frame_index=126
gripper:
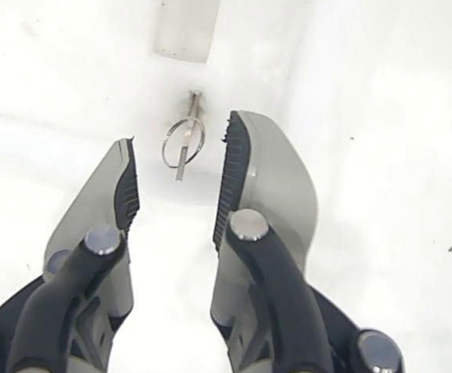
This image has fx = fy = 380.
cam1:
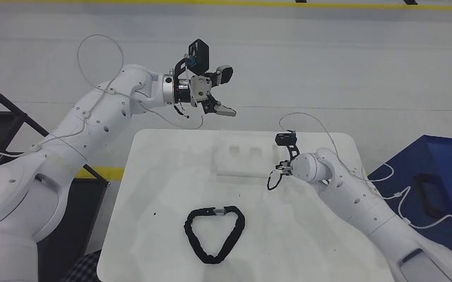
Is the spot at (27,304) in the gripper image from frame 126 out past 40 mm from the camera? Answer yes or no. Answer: yes
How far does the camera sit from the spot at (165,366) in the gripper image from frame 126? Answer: 254 mm
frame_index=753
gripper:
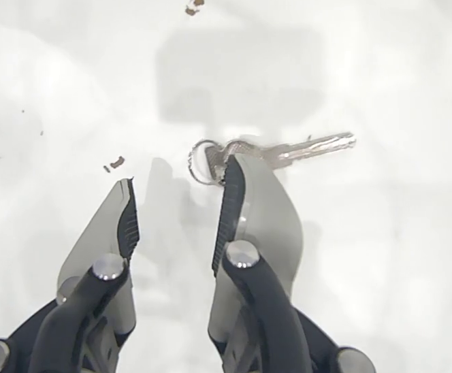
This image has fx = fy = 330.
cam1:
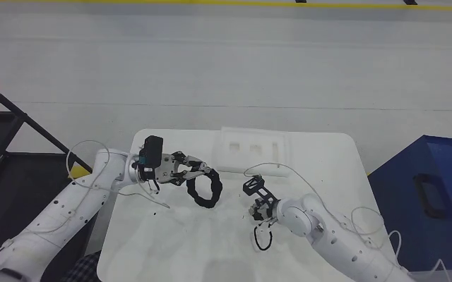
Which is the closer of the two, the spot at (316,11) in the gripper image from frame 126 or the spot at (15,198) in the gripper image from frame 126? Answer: the spot at (316,11) in the gripper image from frame 126
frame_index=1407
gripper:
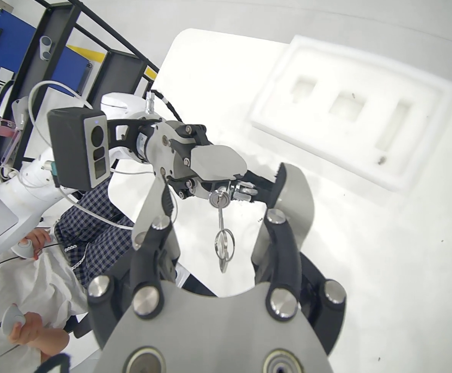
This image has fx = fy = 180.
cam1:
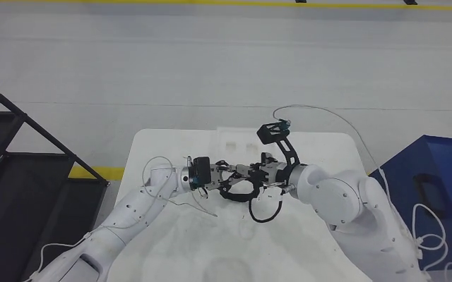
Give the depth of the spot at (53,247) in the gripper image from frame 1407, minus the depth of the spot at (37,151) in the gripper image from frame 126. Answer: 460 mm
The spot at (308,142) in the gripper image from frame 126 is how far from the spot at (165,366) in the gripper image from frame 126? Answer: 175 mm
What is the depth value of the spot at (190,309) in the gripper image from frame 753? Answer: 183 mm
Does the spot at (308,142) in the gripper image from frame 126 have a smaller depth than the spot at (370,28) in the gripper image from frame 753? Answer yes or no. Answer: no
